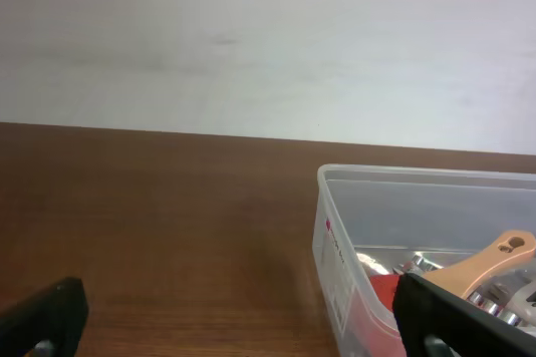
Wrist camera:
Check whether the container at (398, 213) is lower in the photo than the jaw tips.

No

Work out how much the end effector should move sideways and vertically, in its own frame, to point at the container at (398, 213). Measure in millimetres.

Right 169 millimetres; down 115 millimetres

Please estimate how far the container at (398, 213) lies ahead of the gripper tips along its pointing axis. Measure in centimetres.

22.4 centimetres

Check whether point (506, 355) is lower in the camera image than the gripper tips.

Yes

